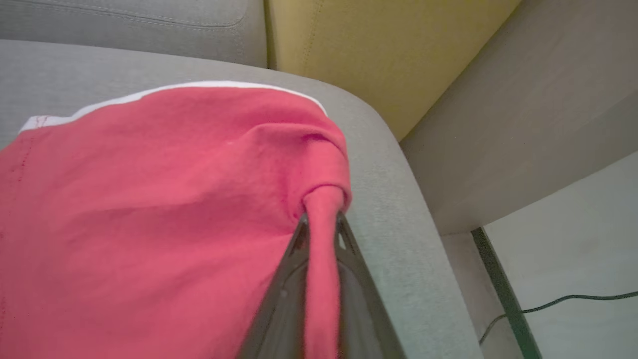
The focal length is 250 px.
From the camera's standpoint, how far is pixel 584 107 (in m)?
0.29

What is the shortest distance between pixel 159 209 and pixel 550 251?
0.73 metres

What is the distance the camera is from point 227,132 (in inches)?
6.94

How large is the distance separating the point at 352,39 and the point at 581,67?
11.76 inches

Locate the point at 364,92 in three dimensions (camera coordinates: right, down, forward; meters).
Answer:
(0.073, -0.175, 0.401)

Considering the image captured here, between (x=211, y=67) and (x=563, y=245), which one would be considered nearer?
(x=211, y=67)

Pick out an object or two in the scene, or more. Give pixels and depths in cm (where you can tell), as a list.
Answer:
- garment (149, 189): 14.8 cm
- pale floor (573, 259): 48.4 cm
- grey sofa seat (389, 189): 23.3 cm
- thin cable (558, 301)

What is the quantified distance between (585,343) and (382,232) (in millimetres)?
612

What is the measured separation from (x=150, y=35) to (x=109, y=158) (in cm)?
24.9

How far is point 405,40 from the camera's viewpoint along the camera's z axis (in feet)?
1.10

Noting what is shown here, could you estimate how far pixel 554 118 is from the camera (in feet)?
1.08

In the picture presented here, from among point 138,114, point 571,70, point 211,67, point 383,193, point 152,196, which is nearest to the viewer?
point 152,196

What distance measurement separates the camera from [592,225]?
1.485ft

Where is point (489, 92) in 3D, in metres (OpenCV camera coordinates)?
(0.291, -0.182, 0.411)

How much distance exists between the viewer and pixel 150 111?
0.563ft

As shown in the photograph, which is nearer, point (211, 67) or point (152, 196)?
point (152, 196)

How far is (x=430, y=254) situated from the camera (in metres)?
0.21

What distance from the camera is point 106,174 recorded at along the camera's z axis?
0.489ft
